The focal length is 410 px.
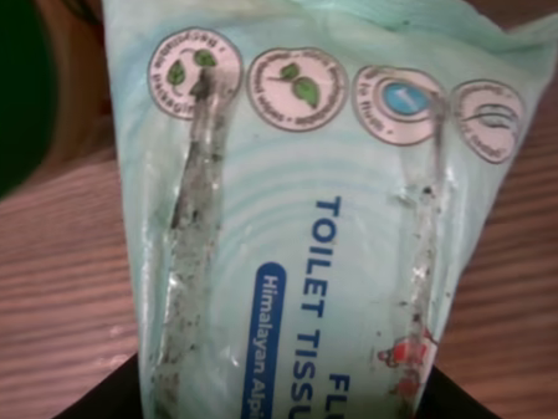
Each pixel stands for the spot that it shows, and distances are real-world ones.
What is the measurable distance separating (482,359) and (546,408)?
4.0cm

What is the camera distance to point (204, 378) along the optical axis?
6.1 centimetres

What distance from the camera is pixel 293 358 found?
0.198 ft

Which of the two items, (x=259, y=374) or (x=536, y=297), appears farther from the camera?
(x=536, y=297)

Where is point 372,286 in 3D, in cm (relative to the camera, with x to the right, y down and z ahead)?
(1.4, 1.2, 6.2)

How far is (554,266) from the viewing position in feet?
0.514

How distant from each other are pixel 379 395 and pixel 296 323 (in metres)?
0.018

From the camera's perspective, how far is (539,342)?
16.7 centimetres

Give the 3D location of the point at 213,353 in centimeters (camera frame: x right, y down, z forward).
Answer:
(-1.0, 2.2, 6.1)

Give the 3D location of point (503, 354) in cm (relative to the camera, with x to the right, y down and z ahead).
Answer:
(9.6, 6.2, 17.0)

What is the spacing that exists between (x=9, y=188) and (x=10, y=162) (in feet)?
0.034

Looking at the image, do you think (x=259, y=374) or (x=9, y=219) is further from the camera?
(x=9, y=219)

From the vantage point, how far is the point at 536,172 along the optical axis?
0.146 m

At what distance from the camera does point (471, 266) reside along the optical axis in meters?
0.159

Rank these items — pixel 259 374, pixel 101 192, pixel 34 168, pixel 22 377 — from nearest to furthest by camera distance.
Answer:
pixel 259 374
pixel 34 168
pixel 101 192
pixel 22 377

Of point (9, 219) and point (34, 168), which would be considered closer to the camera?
point (34, 168)

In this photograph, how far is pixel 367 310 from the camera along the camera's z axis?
62mm

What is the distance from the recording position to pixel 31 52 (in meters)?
0.083

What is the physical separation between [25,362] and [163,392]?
0.163 meters

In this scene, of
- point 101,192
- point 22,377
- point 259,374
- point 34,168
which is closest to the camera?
point 259,374

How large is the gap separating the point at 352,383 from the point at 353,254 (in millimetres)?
20

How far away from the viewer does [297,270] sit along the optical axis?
6.1 cm
